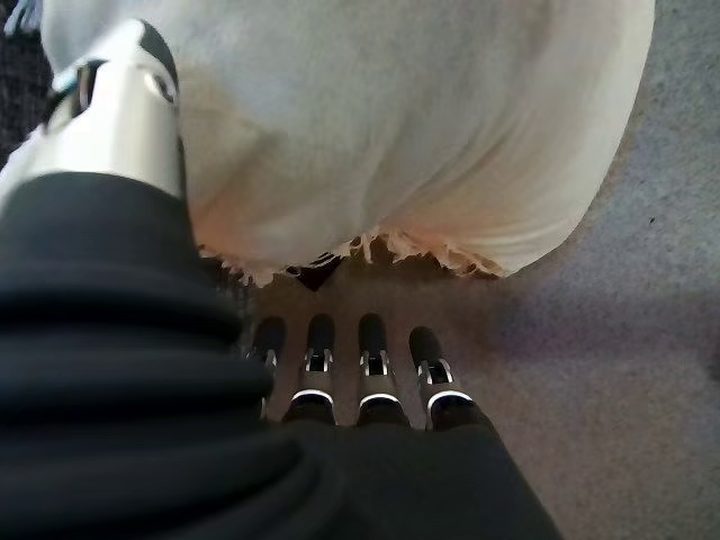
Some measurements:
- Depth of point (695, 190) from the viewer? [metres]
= 0.292
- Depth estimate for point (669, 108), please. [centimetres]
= 30.1
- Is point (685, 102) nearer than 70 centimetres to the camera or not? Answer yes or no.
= yes
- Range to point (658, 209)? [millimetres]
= 305
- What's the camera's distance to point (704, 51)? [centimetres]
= 28.9
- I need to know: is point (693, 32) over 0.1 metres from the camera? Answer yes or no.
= yes
